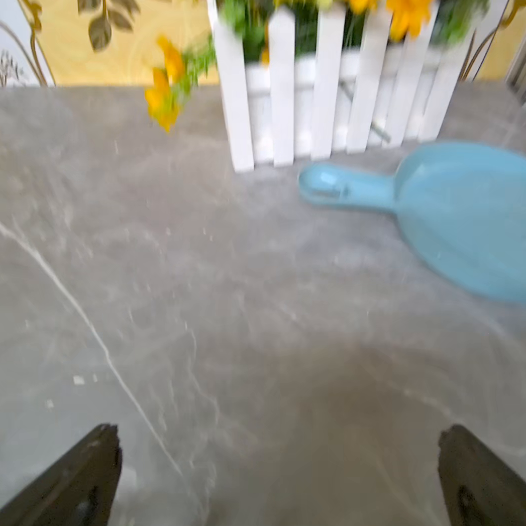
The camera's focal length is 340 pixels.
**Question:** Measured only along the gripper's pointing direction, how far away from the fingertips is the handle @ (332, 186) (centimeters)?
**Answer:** 18.4

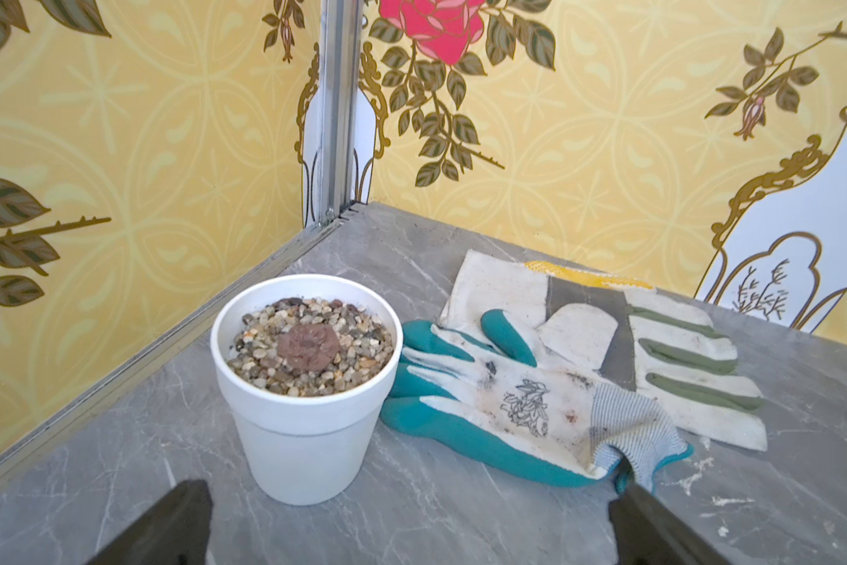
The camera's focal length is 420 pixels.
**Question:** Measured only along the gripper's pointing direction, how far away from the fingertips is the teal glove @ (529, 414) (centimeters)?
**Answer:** 14.8

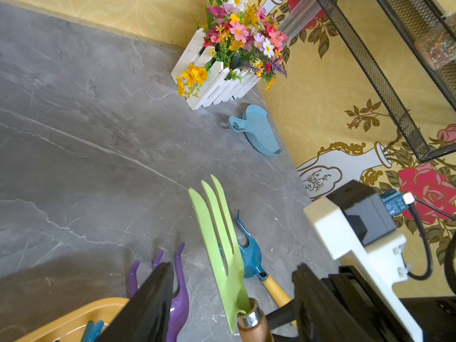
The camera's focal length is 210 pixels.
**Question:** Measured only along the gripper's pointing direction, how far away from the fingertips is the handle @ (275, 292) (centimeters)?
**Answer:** 16.2

